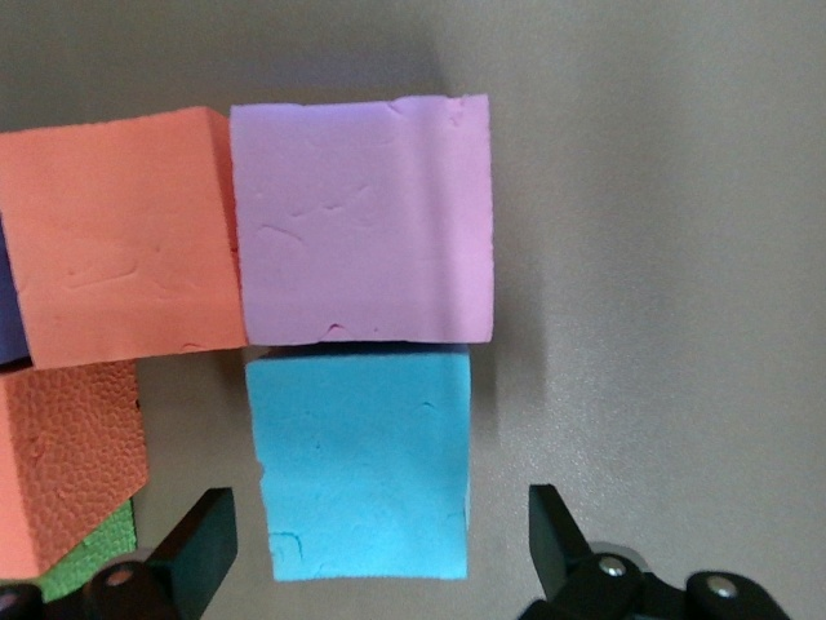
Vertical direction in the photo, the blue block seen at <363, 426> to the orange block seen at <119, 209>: up.
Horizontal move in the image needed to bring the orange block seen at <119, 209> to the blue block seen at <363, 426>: right.
